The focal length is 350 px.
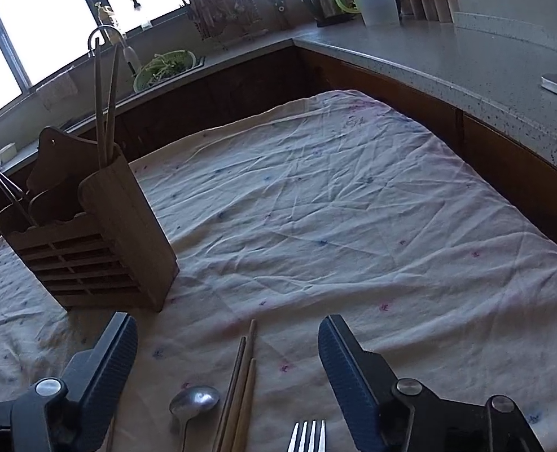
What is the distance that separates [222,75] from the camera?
1173 millimetres

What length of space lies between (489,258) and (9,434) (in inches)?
11.32

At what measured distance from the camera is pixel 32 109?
4.959 ft

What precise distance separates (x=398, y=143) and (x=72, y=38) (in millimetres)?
1988

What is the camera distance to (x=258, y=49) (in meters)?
1.143

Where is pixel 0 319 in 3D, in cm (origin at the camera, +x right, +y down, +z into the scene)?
(-37.6, 13.1, 35.1)

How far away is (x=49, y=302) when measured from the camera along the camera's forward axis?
35.2 cm

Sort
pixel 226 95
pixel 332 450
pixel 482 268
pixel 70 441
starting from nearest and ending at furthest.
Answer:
pixel 70 441 → pixel 332 450 → pixel 482 268 → pixel 226 95

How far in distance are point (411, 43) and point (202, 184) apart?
20.44 inches

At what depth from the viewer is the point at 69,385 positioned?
0.068 meters

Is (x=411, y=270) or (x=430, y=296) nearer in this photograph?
(x=430, y=296)

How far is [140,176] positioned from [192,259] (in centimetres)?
27.4

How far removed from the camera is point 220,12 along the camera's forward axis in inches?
52.66

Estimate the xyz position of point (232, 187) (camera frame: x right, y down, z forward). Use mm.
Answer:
(-58, -49, 443)

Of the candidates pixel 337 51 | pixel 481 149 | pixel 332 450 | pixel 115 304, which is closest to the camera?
pixel 332 450

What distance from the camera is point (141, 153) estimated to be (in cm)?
126.7

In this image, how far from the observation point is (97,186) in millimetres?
241

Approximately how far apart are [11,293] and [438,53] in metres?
0.804

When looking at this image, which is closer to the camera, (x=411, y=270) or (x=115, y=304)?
(x=411, y=270)

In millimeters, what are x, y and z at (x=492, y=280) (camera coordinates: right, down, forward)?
(158, 39, 216)

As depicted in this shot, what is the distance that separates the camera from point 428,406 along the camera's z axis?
0.069 meters

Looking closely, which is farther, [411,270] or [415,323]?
[411,270]

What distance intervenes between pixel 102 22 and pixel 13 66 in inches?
27.96
